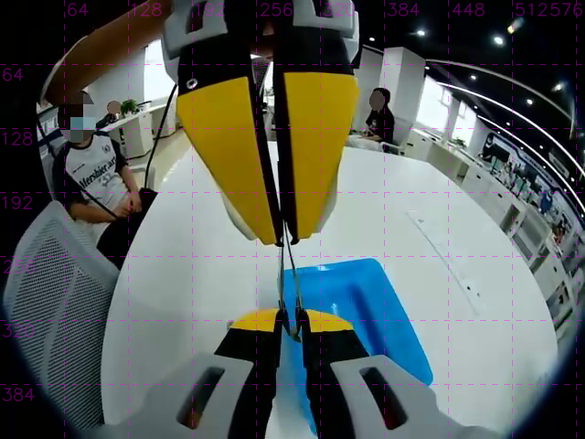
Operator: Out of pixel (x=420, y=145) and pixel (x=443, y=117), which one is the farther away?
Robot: Pixel (x=443, y=117) is deeper.
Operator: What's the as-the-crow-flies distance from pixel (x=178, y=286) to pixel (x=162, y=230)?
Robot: They're about 12.6cm apart.
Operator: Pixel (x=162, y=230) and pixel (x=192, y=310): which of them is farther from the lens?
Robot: The more distant is pixel (x=162, y=230).
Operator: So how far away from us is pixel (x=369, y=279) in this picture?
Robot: Maybe 22.2cm.
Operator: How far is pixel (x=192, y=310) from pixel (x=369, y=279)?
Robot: Estimated: 21.8cm.
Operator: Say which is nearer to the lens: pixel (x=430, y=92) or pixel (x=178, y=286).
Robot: Pixel (x=178, y=286) is nearer the lens.
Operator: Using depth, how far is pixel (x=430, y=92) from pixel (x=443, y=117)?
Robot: Best guess: 83.4cm.
